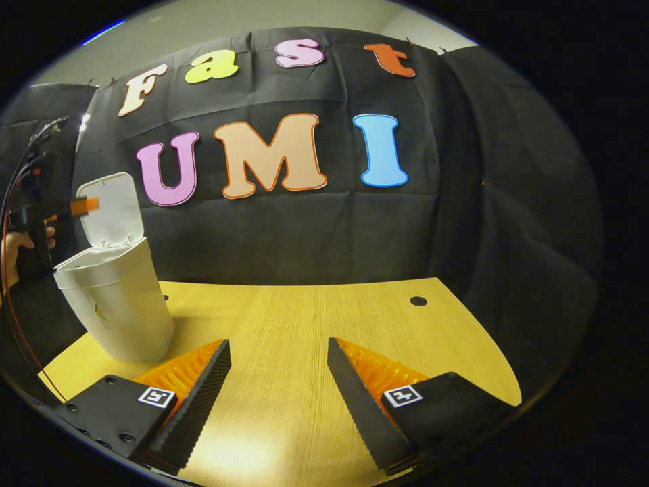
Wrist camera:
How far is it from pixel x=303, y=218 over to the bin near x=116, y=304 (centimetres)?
58 cm
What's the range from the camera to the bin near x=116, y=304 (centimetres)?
About 25 cm.
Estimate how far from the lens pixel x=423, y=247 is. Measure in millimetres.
About 730 mm.
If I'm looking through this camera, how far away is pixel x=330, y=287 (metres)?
0.71 m, roughly.
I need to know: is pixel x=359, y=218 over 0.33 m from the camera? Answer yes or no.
Yes.
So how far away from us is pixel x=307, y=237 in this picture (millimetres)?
That's 718 mm.
